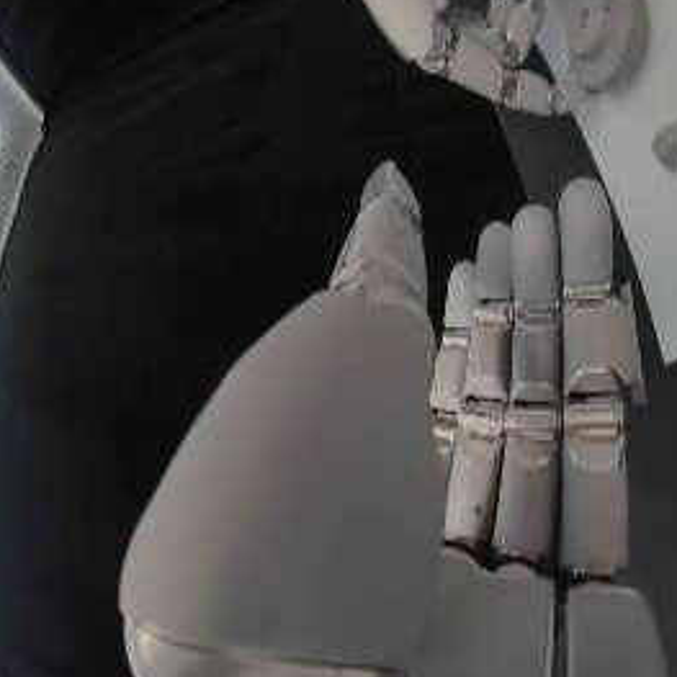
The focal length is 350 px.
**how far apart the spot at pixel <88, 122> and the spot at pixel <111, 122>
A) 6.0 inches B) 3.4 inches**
A)

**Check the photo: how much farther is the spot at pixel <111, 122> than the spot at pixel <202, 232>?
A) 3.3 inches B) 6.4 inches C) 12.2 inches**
B)

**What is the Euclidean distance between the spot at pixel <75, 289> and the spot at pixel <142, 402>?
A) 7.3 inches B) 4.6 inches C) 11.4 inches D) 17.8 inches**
D)

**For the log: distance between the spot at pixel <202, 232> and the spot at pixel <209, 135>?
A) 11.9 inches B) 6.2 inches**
A)

